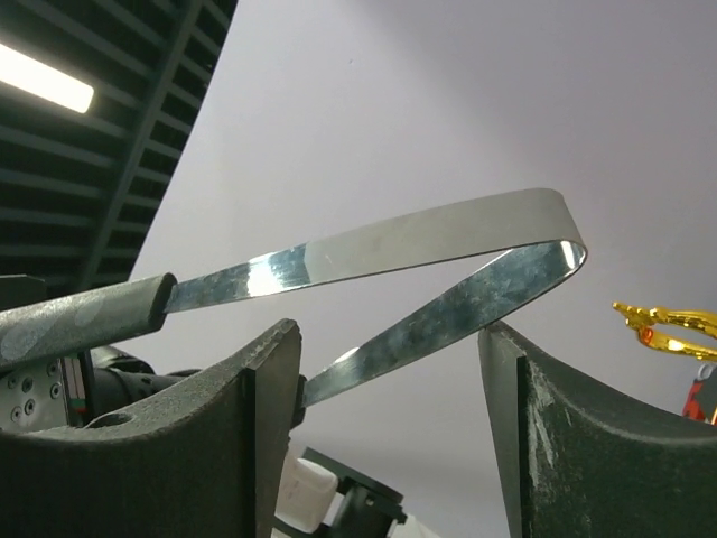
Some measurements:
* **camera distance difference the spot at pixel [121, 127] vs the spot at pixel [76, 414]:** 194.6 cm
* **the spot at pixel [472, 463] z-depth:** 77.3 cm
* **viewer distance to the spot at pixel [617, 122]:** 69.5 cm
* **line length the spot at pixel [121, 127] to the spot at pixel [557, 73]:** 196.7 cm
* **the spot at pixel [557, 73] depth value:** 71.3 cm
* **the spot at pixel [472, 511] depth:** 77.6 cm
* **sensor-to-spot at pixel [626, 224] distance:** 69.9 cm
